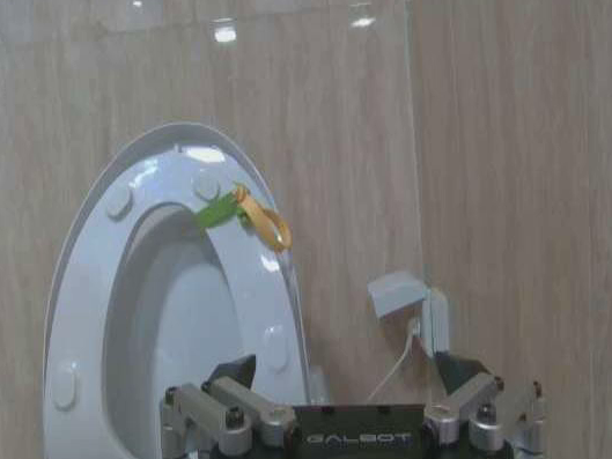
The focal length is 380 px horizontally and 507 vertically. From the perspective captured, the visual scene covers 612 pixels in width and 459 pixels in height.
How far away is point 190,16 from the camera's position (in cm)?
90.2

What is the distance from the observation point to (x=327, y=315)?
0.964m

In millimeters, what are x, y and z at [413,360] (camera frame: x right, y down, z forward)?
(277, 253, 934)

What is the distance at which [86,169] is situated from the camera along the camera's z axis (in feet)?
3.027

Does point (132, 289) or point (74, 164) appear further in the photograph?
point (74, 164)

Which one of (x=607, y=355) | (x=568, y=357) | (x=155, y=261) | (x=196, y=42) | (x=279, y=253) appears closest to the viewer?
(x=607, y=355)

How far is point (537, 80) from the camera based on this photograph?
0.436m

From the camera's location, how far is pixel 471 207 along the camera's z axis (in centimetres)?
64.1

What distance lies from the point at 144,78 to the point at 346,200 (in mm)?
527

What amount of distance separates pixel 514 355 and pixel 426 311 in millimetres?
289

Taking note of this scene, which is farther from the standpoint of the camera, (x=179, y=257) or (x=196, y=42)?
(x=196, y=42)

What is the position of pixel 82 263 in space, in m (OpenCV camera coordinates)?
(-0.334, 0.038, 0.578)

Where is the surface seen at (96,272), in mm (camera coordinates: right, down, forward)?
(-312, 49, 575)

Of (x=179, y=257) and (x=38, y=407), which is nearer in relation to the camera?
(x=179, y=257)

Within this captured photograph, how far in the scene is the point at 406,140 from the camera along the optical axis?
0.939m

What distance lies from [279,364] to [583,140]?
0.428 metres

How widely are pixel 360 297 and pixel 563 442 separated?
22.48 inches

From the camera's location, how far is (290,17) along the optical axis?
2.990ft

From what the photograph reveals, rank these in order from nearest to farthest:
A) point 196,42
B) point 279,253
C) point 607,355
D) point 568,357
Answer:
point 607,355 → point 568,357 → point 279,253 → point 196,42

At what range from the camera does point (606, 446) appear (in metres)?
0.357

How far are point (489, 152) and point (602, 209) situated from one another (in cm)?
22.7

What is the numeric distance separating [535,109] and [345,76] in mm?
545

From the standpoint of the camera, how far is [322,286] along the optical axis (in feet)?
3.161
